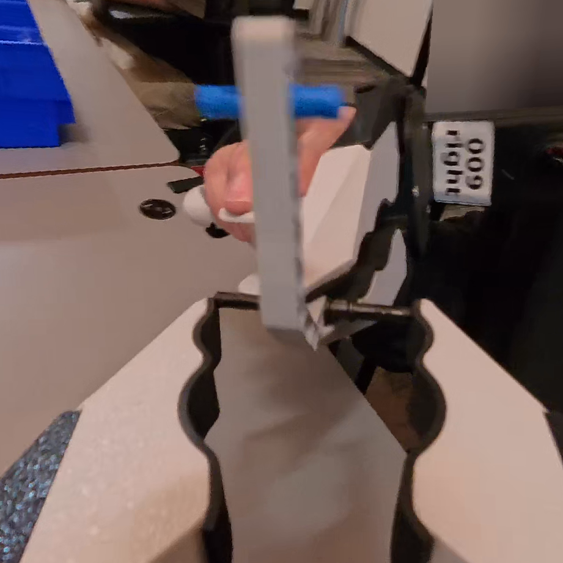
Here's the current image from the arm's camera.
How long would a straight line from the spot at pixel (1, 302) to the spot at pixel (145, 14) be, in m? Digits only.
0.700
Who's closer to the camera, the spot at pixel (410, 248) or the spot at pixel (362, 421)?
spot at pixel (410, 248)
Quick one: the spot at pixel (145, 14) nearer the lens than the spot at pixel (18, 0)? Reply YES or NO.
NO
Work out how far the spot at pixel (18, 0) is from the spot at pixel (362, 421). Answer in m. Digits only.
0.636
Tell me if the spot at pixel (1, 302) is beyond 0.5m from the camera. Reply YES or NO.
NO
From the camera, how far is the spot at pixel (273, 299), in m? Digits only.
0.104
I want to know how far the spot at pixel (47, 222) is from the camera. Answer in m. Digits only.
0.458
